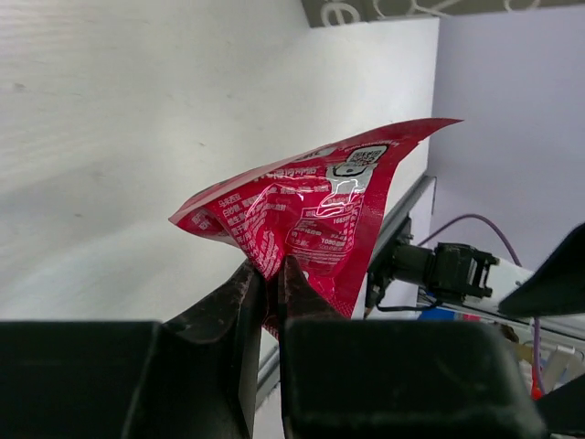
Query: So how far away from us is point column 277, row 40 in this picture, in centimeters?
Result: 25.3 centimeters
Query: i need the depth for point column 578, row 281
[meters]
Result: 0.185 meters
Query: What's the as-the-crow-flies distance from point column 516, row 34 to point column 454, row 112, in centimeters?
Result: 15.5 centimeters
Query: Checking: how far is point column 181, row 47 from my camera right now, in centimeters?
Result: 18.8 centimeters
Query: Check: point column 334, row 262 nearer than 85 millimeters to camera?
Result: nope
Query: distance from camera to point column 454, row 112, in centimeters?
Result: 70.6 centimeters
